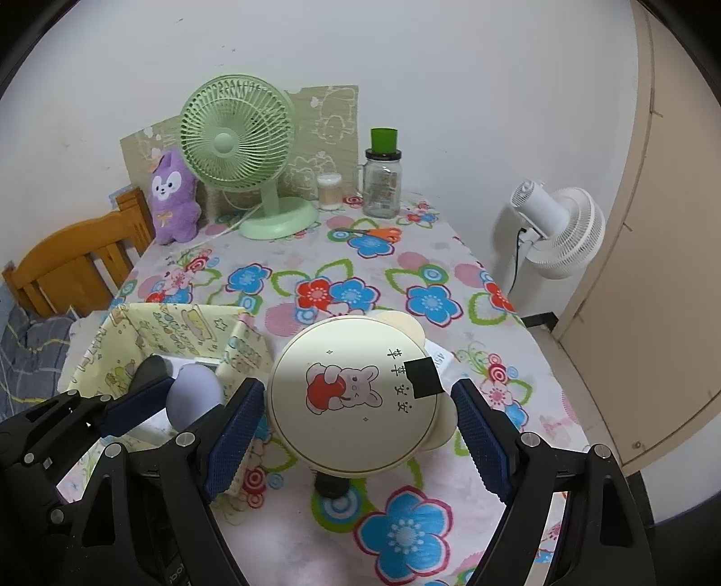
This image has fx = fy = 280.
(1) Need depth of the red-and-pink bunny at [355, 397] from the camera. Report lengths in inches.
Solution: Roughly 4.3 in.
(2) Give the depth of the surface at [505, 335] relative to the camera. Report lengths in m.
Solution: About 0.334 m.
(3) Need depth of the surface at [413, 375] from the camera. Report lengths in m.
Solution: Estimated at 0.115 m.
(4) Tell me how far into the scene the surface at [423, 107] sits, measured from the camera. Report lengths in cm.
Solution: Estimated at 51.5 cm.
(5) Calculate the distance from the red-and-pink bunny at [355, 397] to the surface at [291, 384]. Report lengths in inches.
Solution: Just about 1.1 in.
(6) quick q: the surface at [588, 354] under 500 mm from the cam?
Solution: nope
